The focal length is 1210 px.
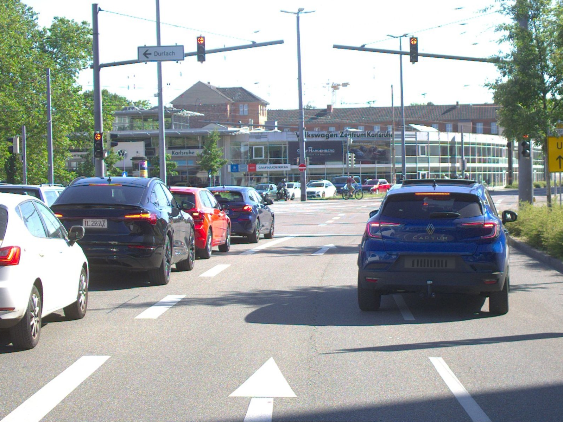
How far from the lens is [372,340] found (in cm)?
1206

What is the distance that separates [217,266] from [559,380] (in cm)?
1269

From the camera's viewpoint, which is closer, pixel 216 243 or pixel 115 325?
pixel 115 325

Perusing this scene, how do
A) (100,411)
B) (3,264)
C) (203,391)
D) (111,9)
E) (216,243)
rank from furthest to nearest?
(111,9) > (216,243) > (3,264) > (203,391) > (100,411)

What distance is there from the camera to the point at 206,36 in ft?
127

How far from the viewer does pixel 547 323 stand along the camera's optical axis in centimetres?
1356

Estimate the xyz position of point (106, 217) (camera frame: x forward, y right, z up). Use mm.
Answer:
(17337, -2519, -90)

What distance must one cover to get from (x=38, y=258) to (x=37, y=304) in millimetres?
425

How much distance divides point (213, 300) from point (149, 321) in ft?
7.94

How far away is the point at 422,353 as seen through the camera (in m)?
11.2

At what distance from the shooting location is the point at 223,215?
80.7 ft

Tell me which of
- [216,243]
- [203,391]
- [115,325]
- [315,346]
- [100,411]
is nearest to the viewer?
[100,411]

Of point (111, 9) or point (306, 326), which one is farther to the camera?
point (111, 9)

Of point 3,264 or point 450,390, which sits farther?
point 3,264

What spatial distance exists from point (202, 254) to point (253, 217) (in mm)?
8937

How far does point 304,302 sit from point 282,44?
952 inches

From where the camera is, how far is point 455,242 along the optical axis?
13.7 metres

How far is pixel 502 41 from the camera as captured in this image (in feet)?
104

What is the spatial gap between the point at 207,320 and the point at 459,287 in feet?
9.41

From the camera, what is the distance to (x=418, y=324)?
43.9 ft

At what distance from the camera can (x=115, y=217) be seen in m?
17.3

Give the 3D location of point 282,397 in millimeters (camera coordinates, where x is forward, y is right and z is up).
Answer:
(8862, 8, -1365)

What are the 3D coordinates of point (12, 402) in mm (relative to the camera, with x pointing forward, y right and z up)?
(8521, -1899, -1343)
